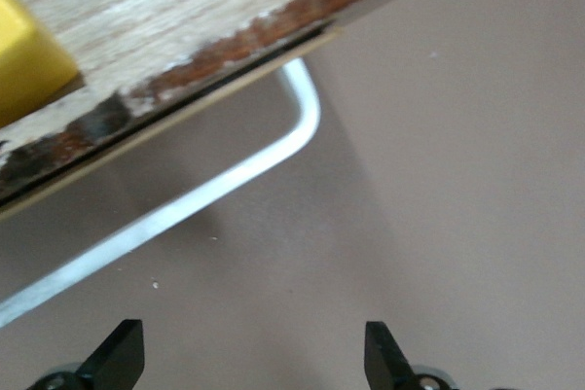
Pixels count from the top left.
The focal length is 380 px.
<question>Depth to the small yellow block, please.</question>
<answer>102 mm</answer>
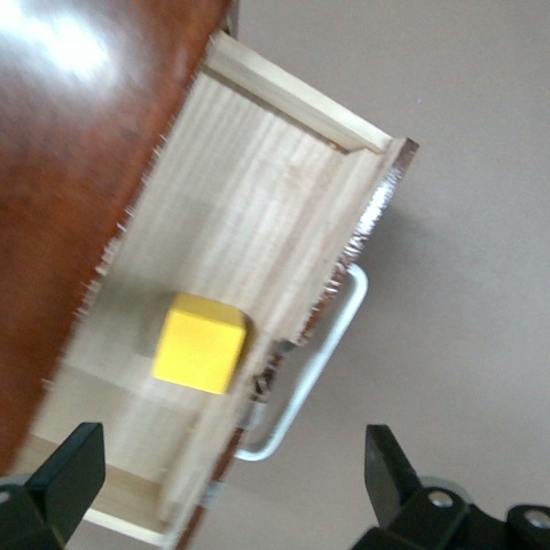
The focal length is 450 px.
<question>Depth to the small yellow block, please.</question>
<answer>284 mm</answer>
